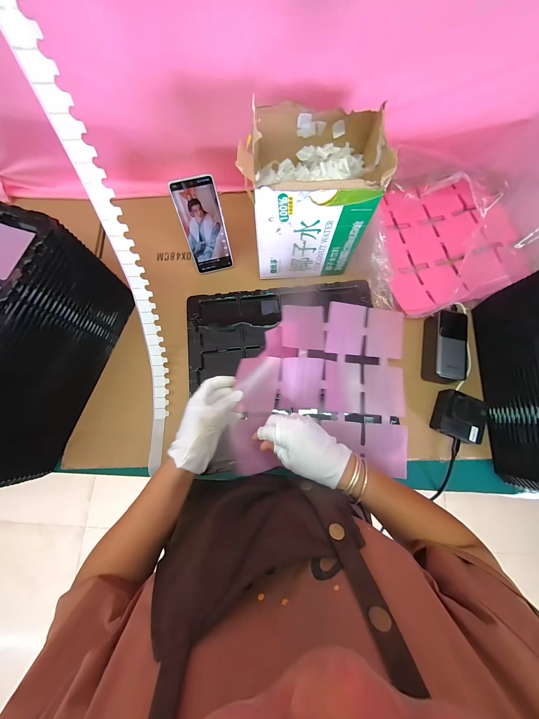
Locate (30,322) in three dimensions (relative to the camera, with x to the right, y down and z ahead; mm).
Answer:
(-321, -50, 331)

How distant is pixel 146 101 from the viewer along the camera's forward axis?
404 mm

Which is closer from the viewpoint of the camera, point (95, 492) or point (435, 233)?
point (435, 233)

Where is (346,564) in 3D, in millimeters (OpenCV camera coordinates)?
(75, 198, 239)

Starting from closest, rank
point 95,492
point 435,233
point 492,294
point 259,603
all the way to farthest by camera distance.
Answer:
point 259,603
point 492,294
point 435,233
point 95,492

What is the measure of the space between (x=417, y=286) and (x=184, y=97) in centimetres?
53.6

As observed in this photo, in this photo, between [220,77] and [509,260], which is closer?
[220,77]

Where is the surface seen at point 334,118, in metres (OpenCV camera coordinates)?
(0.097, -0.359, 0.367)

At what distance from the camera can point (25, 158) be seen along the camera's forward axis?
52.6 centimetres

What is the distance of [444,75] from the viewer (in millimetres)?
498

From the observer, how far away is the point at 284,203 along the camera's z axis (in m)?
0.351

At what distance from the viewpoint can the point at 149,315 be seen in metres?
0.423

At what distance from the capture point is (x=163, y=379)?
0.463 m

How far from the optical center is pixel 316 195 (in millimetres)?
343

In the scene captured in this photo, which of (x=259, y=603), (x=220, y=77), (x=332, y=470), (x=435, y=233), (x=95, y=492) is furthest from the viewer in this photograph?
(x=95, y=492)

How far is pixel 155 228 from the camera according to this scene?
63.8cm

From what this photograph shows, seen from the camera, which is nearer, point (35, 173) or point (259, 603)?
point (259, 603)

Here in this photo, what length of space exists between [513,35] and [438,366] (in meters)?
0.582

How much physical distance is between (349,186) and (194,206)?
26.8cm

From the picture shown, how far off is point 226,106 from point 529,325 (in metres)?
0.624

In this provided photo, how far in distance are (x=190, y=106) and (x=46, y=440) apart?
23.80 inches

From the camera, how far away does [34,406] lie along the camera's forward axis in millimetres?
379

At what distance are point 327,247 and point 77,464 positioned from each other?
0.611 m
